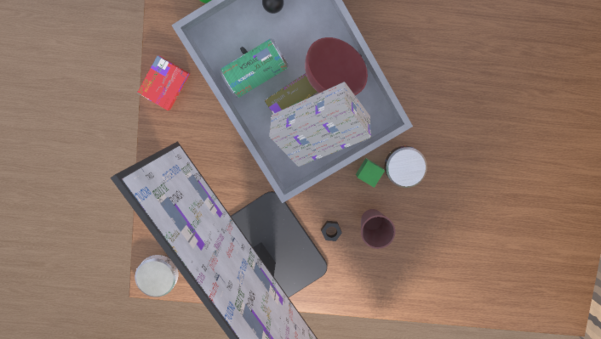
- What distance separates the nut seen at (334, 236) from the camera? Use a full sentence.
- By my estimate, the nut seen at (334, 236) is 1.24 m from the camera.
- Checking: how far is the bowl seen at (334, 65) from my camera right now? Use a full sentence.
- The bowl seen at (334, 65) is at a depth of 1.16 m.
- For this image, determine the depth of the can seen at (254, 68). Use a full sentence.
- The camera depth at the can seen at (254, 68) is 1.13 m.
